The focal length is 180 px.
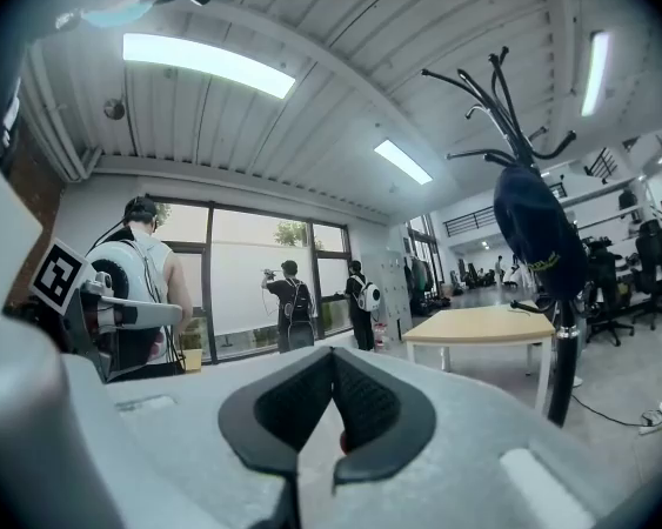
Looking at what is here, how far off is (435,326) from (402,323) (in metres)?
2.10

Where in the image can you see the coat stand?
[559, 362]

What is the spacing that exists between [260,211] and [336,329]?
2.44m

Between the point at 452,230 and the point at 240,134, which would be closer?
the point at 240,134

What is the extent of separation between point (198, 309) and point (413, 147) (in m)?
3.46

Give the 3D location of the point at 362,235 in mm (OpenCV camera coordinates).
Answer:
(665, -604, 3639)

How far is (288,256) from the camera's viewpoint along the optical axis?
2.86 metres

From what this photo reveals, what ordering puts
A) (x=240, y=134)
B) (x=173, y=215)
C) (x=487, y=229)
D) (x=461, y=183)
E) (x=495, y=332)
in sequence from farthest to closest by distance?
1. (x=487, y=229)
2. (x=461, y=183)
3. (x=173, y=215)
4. (x=240, y=134)
5. (x=495, y=332)

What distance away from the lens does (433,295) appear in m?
4.55

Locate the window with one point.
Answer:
(252, 268)

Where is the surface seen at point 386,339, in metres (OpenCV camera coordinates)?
(0.939, 1.286, 2.834)

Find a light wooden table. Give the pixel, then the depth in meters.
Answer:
(480, 327), 0.977 meters

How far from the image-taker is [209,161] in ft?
5.75

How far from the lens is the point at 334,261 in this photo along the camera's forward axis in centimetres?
341.8

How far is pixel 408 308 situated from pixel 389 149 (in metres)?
2.99

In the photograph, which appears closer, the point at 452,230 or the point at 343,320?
the point at 343,320

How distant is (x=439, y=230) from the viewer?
473.3cm

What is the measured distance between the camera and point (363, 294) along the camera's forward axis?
2.76 metres

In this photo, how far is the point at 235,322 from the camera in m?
2.19

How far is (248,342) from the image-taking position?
226.4 centimetres
